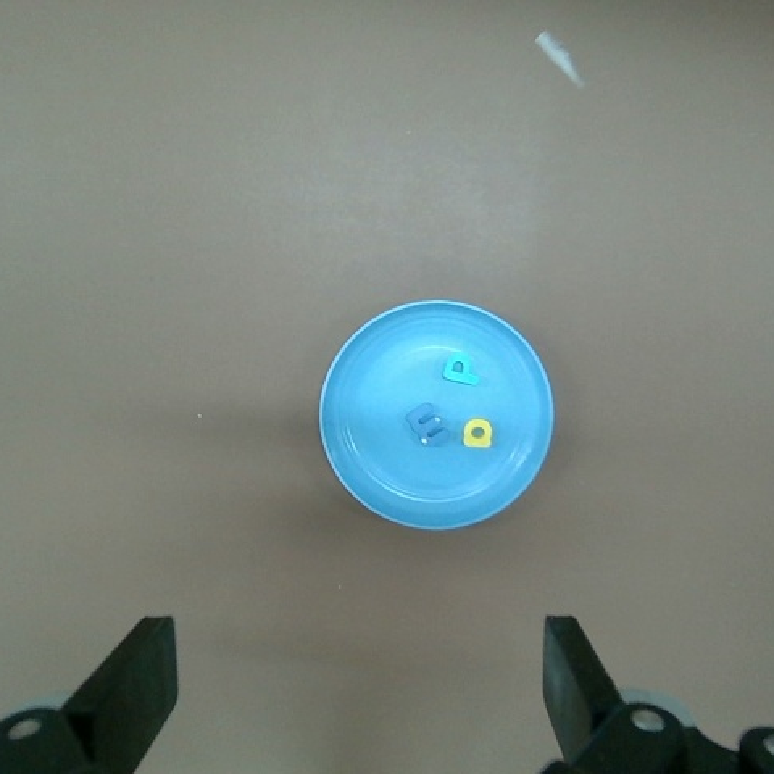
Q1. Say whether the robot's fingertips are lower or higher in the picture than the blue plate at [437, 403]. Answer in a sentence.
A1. In the picture, the robot's fingertips appear lower than the blue plate at [437, 403].

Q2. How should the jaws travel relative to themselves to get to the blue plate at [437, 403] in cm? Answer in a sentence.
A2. I can touch the blue plate with my fingertips by moving 4.1 centimetres to the right, 2.0 centimetres up and 38.8 centimetres forward.

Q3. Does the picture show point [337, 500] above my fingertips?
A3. Yes.

